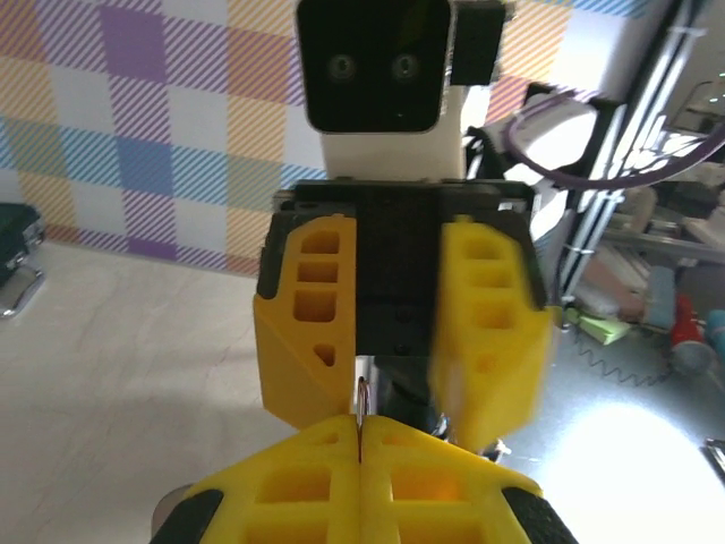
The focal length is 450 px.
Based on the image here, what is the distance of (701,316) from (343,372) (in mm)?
905

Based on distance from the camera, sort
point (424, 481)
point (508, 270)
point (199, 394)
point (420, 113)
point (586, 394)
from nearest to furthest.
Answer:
point (424, 481), point (508, 270), point (420, 113), point (199, 394), point (586, 394)

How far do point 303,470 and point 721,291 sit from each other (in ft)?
4.095

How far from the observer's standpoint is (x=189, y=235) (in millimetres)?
763

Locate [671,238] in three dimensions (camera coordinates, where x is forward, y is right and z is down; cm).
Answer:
(107.8, 77.1, -8.5)

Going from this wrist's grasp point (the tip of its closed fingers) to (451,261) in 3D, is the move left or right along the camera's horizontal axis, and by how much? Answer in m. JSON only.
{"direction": "right", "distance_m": 0.025}

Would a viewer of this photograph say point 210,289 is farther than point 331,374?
Yes

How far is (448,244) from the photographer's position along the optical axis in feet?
0.417

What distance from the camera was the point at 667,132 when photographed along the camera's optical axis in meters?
0.592

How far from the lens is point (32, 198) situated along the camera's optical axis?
2.467 feet

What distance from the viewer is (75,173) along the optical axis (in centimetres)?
72.2

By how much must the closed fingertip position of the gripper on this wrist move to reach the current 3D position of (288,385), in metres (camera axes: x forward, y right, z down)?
(0.012, -0.017, -0.009)

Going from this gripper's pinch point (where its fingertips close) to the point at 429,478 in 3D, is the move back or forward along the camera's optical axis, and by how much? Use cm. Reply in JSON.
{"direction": "back", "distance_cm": 2.1}

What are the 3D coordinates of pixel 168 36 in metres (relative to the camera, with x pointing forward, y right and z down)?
(0.607, -0.259, -0.326)

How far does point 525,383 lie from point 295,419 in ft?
0.178

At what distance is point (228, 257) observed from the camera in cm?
77.8

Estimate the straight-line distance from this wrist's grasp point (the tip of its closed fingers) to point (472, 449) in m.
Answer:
0.024

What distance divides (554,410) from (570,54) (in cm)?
46.1

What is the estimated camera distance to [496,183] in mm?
164

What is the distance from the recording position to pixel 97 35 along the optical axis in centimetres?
61.4

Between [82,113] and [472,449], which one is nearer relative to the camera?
[472,449]

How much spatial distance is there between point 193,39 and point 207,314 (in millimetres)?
379

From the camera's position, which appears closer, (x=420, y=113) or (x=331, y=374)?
(x=331, y=374)

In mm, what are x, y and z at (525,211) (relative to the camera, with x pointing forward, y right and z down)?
(155, 59, -22)

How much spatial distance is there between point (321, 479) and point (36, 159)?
85.2cm

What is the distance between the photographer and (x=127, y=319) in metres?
0.574

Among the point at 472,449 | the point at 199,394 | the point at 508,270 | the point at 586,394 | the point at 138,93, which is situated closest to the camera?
the point at 472,449
